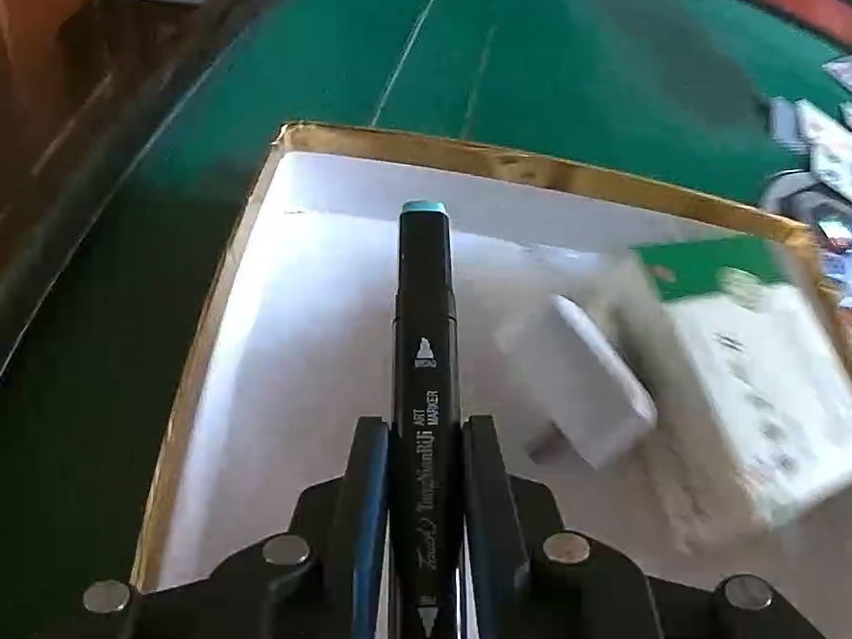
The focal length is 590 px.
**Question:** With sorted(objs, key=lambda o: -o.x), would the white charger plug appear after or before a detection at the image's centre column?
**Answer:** before

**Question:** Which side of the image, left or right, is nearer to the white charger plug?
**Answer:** right

